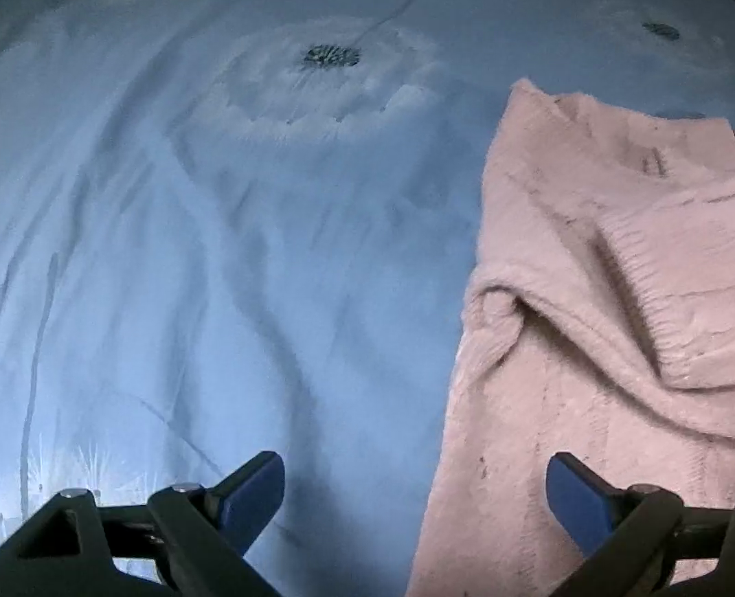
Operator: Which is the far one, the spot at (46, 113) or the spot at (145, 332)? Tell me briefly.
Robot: The more distant is the spot at (46, 113).
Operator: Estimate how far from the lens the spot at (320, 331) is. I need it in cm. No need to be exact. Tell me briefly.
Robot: The camera is 24cm from the spot at (320, 331).
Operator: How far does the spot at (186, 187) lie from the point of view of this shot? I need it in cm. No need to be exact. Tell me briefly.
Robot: Its depth is about 30cm.
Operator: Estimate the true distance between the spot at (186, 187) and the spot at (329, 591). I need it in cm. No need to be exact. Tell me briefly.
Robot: Roughly 24cm.
